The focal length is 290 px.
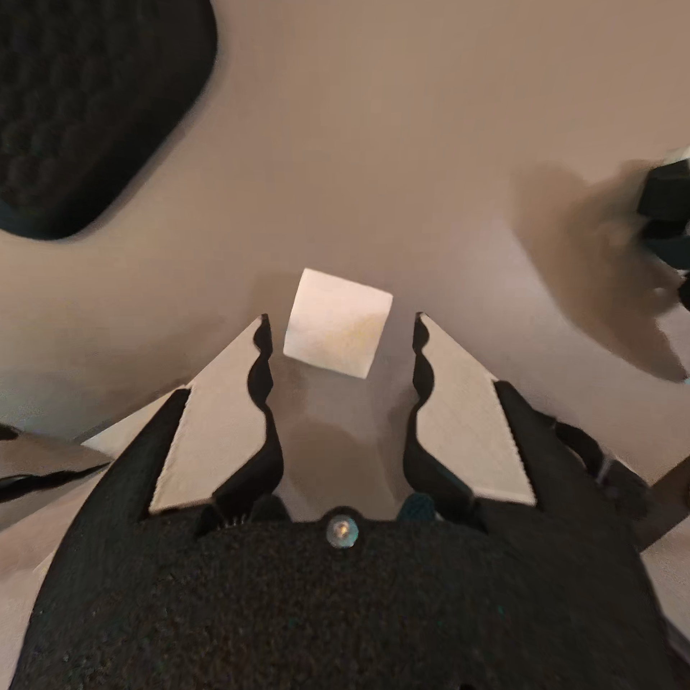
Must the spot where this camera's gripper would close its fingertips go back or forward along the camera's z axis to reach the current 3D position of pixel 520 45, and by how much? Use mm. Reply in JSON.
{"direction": "forward", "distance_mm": 19}

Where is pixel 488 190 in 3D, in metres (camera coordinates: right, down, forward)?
(0.093, -0.100, 0.188)

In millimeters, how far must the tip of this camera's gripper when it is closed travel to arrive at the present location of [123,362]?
164

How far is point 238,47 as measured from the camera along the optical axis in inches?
6.63

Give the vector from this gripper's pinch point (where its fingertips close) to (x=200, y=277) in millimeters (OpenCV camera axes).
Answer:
(-96, -31, 40)

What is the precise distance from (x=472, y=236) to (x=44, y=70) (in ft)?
0.837

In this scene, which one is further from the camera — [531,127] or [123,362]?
[123,362]

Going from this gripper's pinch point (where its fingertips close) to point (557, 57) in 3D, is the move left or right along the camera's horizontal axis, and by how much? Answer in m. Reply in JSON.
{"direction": "right", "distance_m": 0.128}

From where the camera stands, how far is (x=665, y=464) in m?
0.231

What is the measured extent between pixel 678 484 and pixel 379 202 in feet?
1.072

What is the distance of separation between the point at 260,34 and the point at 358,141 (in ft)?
0.260

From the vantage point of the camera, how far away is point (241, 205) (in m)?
0.185

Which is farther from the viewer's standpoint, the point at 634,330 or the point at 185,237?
the point at 634,330

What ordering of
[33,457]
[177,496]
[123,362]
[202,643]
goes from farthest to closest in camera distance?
[123,362], [33,457], [177,496], [202,643]

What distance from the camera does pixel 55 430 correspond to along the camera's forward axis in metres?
0.209

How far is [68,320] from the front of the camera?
0.195 metres

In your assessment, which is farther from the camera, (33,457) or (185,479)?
(33,457)

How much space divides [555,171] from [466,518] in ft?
0.728

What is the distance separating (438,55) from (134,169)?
7.65 inches

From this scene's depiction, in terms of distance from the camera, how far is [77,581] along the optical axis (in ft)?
0.158

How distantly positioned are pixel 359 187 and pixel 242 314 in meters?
0.114

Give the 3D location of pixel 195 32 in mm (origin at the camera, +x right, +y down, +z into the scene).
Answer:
(-80, -167, 155)

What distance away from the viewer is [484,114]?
179mm

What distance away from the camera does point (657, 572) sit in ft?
0.832

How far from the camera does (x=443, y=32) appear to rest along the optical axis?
0.170 meters

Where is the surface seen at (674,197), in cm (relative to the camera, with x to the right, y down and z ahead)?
(18.1, -8.1, 15.9)

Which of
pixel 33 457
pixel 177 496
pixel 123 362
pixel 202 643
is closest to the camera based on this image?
pixel 202 643
